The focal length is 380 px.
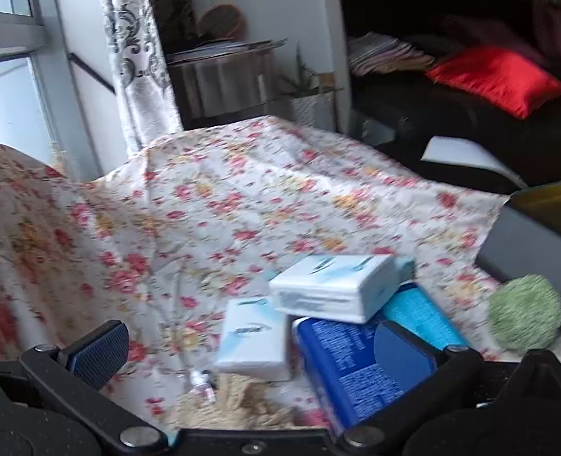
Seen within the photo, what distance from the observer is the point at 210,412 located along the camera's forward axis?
0.698ft

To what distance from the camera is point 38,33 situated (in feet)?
2.956

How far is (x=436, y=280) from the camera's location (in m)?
0.331

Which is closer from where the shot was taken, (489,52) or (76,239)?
(76,239)

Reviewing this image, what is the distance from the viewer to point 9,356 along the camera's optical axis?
0.587ft

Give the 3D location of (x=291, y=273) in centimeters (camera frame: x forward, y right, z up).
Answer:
(25.4, 0.8, -3.0)

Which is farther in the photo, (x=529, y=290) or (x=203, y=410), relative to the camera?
(x=529, y=290)

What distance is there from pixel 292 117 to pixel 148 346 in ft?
3.111

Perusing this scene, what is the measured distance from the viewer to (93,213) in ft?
1.211

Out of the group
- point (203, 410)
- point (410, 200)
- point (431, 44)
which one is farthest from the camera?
point (431, 44)

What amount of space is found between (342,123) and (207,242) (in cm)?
94.0

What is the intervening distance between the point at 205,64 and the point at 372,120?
53.6cm

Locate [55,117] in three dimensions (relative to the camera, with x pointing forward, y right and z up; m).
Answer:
(1.086, -0.747, 0.377)

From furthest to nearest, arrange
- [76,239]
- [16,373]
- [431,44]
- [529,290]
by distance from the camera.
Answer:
[431,44] > [76,239] > [529,290] > [16,373]

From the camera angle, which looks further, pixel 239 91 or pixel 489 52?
pixel 489 52

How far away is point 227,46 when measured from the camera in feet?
2.761

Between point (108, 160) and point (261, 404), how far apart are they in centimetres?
119.5

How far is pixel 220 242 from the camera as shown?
425 millimetres

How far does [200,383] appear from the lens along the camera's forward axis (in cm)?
24.0

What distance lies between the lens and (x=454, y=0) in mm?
2021

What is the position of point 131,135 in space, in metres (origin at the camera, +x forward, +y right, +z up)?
(0.964, -0.402, 0.254)

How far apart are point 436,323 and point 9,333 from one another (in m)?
0.268

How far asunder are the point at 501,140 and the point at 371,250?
2.904ft
